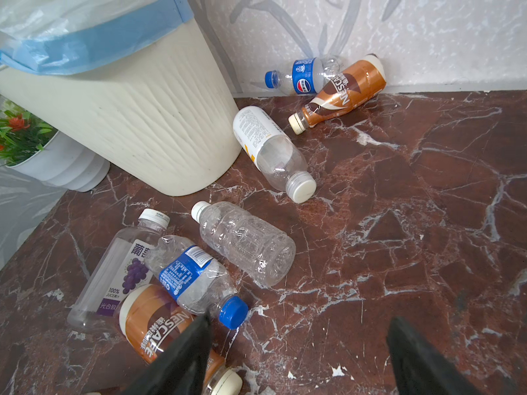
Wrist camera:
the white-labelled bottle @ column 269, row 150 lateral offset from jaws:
Left 1.4 inches
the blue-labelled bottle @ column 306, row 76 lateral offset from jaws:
Right 0.9 inches
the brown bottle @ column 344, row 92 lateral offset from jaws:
Right 3.2 inches
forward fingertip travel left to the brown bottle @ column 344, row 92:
12.6 inches
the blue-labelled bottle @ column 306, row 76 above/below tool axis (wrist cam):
Up 3.6 inches
